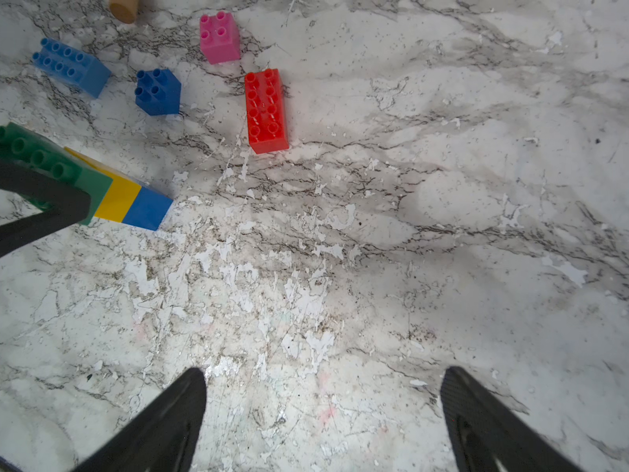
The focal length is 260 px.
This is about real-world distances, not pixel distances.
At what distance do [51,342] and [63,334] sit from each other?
0.042ft

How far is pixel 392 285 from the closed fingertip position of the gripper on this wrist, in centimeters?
13.6

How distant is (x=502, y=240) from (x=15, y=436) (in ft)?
1.46

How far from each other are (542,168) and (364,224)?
0.495 ft

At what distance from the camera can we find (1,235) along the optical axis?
0.390 ft

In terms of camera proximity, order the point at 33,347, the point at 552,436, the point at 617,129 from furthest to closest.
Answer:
the point at 33,347 > the point at 617,129 > the point at 552,436

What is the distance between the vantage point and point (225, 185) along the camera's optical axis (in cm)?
24.6

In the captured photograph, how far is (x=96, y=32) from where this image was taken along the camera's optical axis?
0.29 meters

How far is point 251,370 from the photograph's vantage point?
220 mm

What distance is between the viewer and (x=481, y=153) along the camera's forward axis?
0.22 m

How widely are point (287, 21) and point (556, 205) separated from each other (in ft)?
0.94

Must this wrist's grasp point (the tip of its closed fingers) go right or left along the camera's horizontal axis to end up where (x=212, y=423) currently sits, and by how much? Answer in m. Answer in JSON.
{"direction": "left", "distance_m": 0.084}

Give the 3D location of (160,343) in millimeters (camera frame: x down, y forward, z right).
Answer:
(87, 232, -134)

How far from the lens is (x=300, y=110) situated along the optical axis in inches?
9.76

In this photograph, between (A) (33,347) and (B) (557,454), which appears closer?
(B) (557,454)

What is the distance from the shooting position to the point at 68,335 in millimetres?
244

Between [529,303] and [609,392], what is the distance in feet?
0.24

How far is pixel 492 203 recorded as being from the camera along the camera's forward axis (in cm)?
21.6

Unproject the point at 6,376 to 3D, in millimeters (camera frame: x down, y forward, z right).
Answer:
(120, 246, -282)

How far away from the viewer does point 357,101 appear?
0.795 ft

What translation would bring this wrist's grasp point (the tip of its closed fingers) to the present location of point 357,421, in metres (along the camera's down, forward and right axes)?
(0.084, 0.110, 0.032)

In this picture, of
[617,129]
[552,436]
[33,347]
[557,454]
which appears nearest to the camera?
[557,454]

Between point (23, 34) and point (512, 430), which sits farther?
point (23, 34)

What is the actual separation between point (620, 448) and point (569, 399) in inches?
1.60

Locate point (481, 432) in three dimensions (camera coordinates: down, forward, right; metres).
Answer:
(0.053, 0.077, 0.049)

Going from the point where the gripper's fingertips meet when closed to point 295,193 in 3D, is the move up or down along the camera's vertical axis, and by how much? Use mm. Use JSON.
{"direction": "up", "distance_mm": 85}

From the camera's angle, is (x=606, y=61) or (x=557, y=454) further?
(x=606, y=61)
